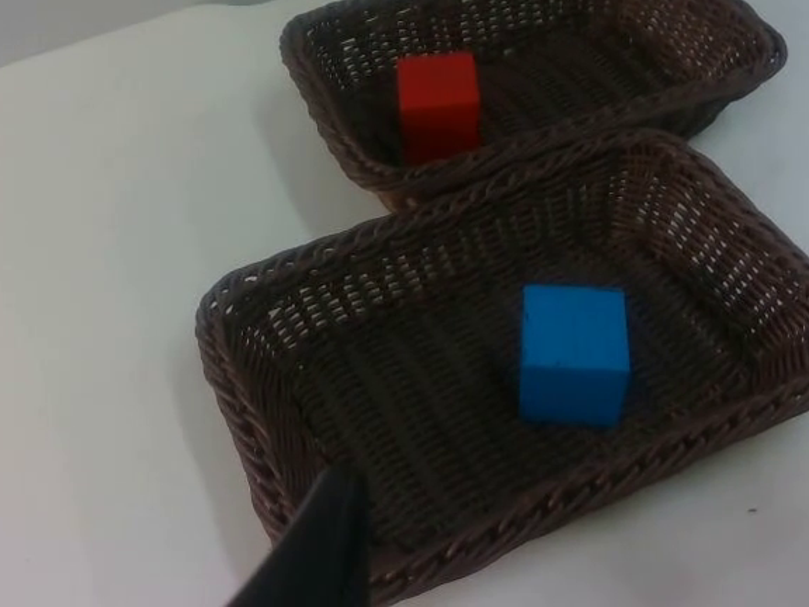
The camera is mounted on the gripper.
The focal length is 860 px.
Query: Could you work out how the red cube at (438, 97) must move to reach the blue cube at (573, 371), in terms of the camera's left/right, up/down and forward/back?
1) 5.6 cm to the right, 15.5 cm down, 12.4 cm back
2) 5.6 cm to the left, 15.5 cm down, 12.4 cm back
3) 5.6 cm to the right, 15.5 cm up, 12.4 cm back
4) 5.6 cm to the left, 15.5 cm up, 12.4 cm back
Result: 1)
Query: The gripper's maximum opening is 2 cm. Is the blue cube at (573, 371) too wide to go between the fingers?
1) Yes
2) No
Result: 1)
